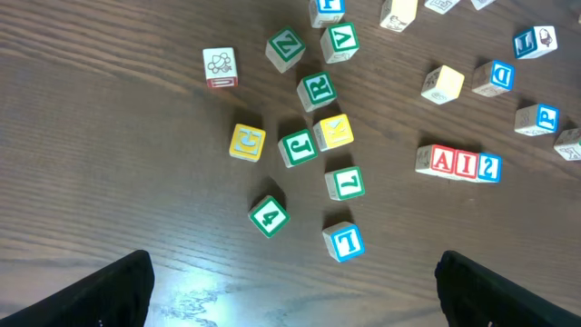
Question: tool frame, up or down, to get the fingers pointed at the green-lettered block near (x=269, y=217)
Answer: down

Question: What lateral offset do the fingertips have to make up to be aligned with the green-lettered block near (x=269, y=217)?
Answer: left by 0.9 inches

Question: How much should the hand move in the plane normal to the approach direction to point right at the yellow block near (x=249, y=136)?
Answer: left by 1.7 inches and down by 1.2 inches

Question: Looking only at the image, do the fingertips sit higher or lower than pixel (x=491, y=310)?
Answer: higher

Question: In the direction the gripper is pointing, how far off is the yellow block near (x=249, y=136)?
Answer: 7.8 inches

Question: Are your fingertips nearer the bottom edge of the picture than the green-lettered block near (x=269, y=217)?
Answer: yep

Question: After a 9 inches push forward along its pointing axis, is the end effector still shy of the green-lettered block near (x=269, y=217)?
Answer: nope

